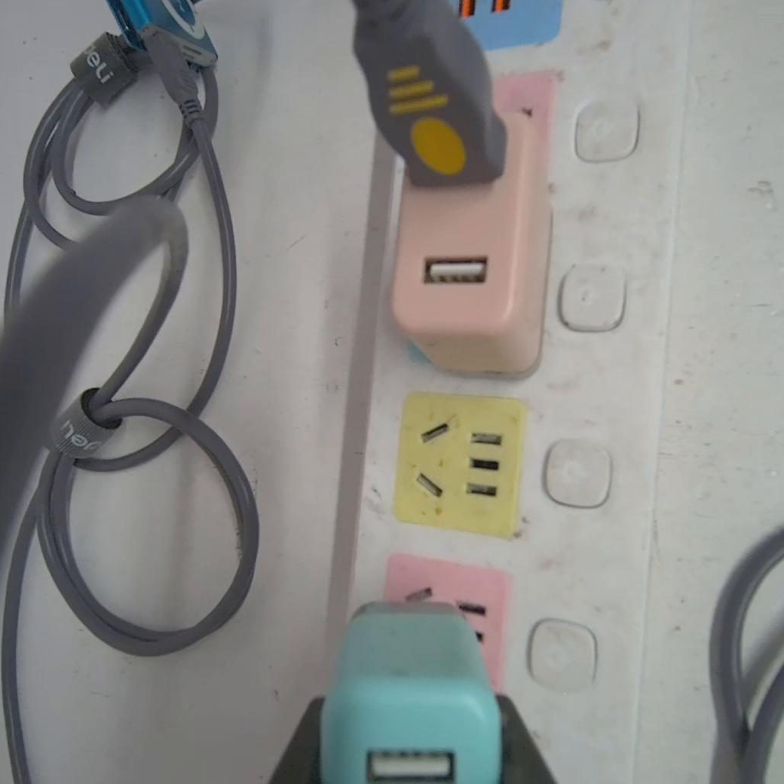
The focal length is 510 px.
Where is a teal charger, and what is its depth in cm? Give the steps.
Location: (410, 714)
Edge pixels: (321, 723), (500, 723)
Size in pixels = 500 - 321 = 179 px
Physical size ~ 2.5 cm
Depth = focal length * physical size / size in pixels = 510 * 2.5 / 179 = 7.1 cm
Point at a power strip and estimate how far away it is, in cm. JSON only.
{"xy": [579, 551], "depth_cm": 13.4}
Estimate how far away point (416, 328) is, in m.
0.11
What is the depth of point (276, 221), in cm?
20.2
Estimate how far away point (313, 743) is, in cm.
7.7
